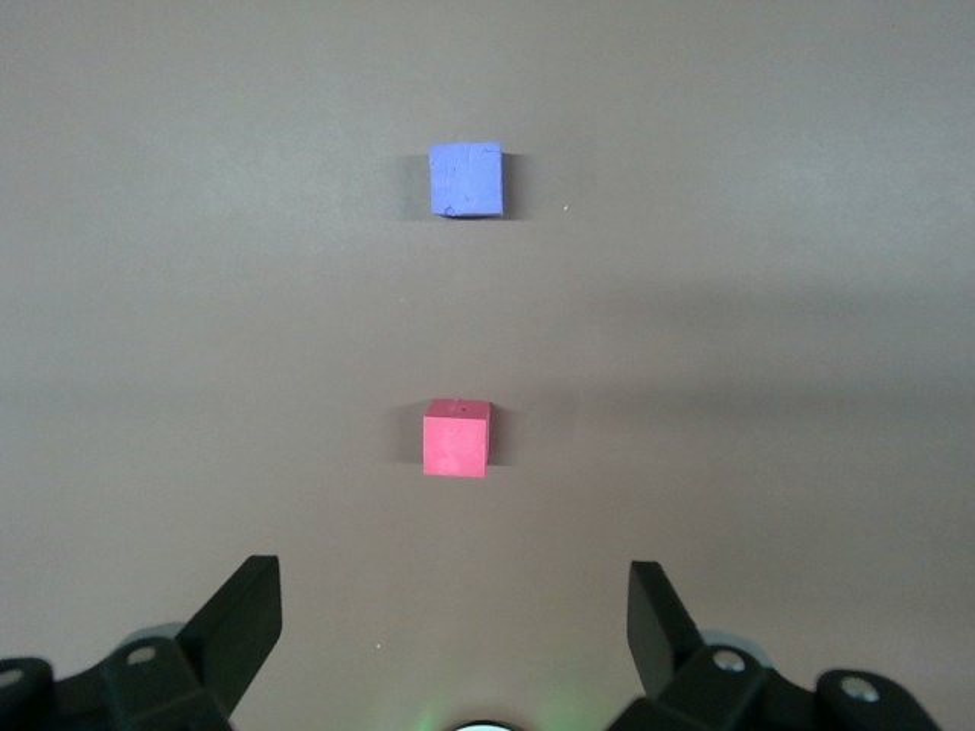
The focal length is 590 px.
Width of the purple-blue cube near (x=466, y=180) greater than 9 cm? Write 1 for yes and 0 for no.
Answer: 0
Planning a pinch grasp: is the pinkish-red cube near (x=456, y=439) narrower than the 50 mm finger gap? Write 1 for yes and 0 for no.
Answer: 0
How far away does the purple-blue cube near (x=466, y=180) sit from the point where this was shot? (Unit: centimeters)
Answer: 50 cm
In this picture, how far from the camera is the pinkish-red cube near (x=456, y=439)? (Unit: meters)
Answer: 0.56 m
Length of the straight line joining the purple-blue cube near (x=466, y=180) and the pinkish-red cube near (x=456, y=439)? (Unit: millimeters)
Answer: 236 mm
